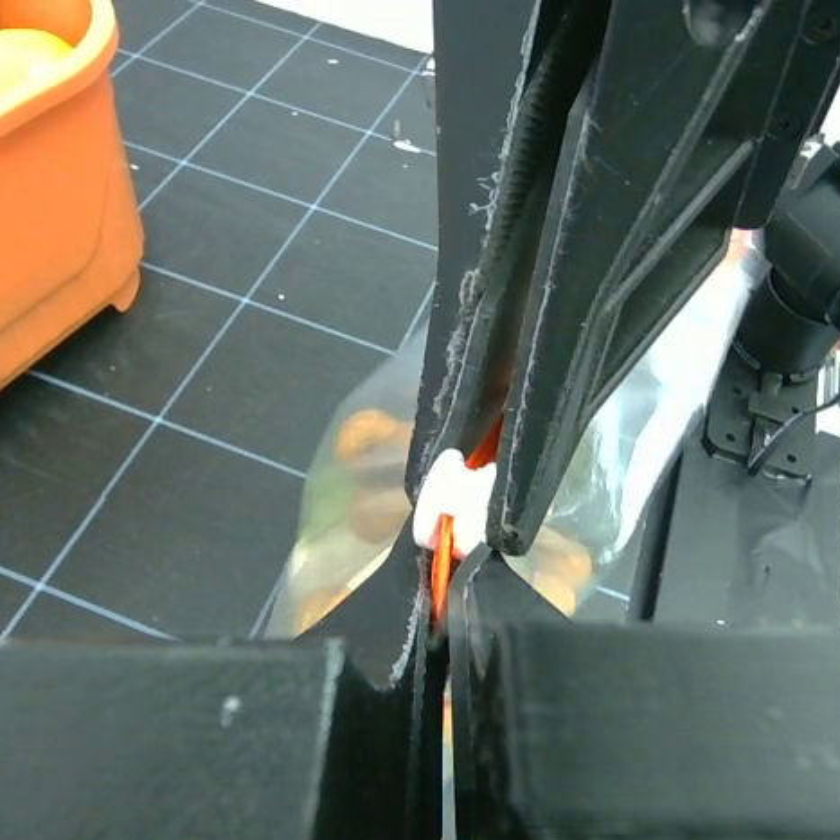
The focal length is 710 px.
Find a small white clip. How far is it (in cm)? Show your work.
Position in the image: (454, 490)
Edges: (419, 492), (486, 512)
Size in the image = √((486 − 419)² + (512 − 492)²) = 70 px
Real size ≈ 1.1 cm
Depth = focal length × real size / size in the image = 710 × 1.1 / 70 = 11.2 cm
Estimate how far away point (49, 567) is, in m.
0.354
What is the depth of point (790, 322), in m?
0.437
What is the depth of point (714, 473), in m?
0.437
